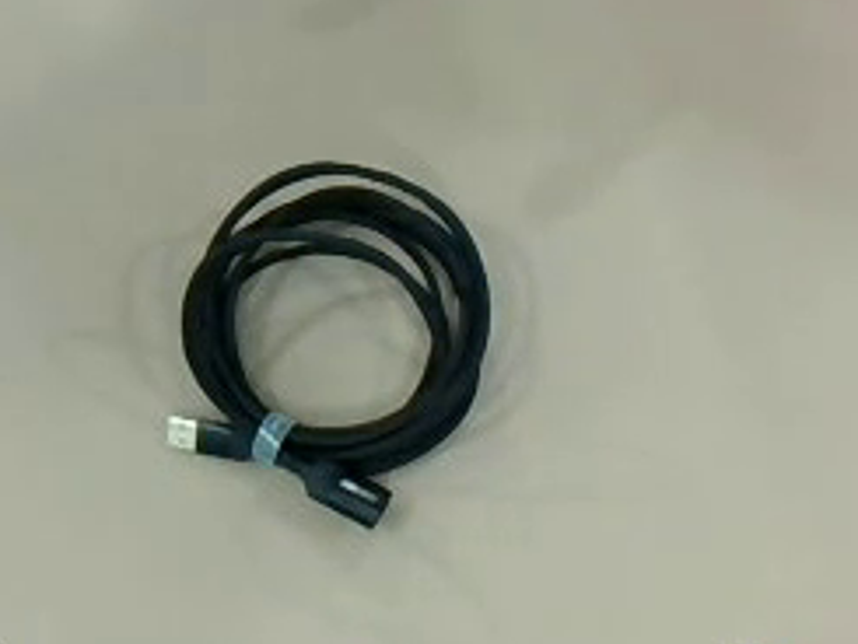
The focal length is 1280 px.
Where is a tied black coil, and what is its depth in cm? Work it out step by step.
Pixel: (376, 222)
Edges: (193, 271), (474, 390)
Size in pixels = √((474 - 193)² + (390 - 271)²) = 305 px
True size ≈ 12.5 cm
Distance = focal length · true size / size in pixels = 1280 · 12.5 / 305 = 52.5 cm
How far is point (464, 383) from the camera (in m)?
0.495
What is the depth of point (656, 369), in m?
0.515
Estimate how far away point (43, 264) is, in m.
0.552
